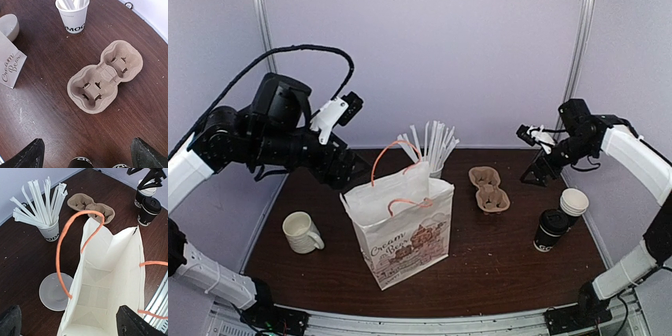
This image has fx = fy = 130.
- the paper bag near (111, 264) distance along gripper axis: 263 millimeters
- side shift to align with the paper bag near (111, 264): 130 millimeters to the right
